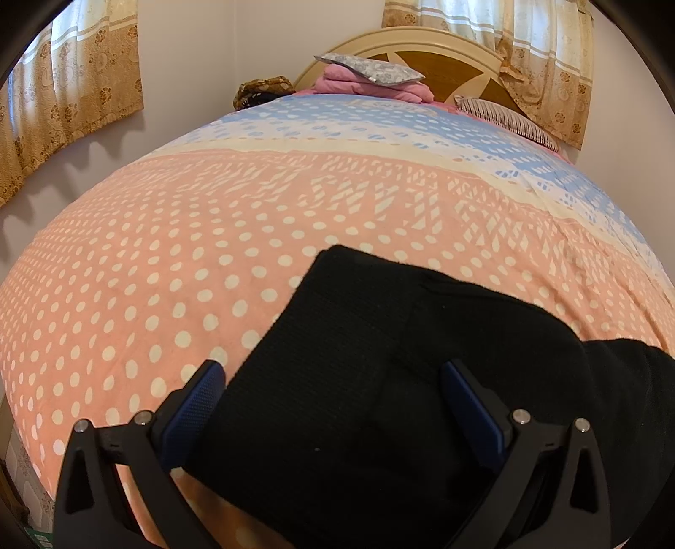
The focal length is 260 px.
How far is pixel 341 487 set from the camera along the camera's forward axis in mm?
71

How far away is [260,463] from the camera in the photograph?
0.07 meters

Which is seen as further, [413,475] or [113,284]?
[113,284]

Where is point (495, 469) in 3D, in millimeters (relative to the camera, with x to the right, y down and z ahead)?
(47, 51, 49)

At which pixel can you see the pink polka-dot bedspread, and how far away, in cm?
[169,254], 15.8 cm

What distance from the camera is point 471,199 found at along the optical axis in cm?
23.4

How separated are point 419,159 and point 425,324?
0.27m

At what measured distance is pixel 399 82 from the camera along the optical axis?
2.840ft

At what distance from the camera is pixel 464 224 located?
0.20 metres

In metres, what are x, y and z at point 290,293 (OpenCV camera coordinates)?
(-0.022, 0.002, 0.140)

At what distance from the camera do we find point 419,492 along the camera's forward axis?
6.8 centimetres

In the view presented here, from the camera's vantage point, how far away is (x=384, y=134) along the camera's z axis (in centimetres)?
37.5

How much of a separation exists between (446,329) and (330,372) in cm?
6.0

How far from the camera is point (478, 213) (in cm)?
21.7

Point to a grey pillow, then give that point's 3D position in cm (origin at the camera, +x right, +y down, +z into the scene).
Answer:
[371, 76], at (18.5, -94.3, 85.4)

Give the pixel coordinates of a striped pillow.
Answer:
[506, 118]

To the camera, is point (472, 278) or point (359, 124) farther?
point (359, 124)

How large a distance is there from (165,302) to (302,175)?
186 mm

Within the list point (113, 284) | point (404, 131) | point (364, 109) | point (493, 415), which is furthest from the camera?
point (364, 109)

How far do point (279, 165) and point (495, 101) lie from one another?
166.8 cm
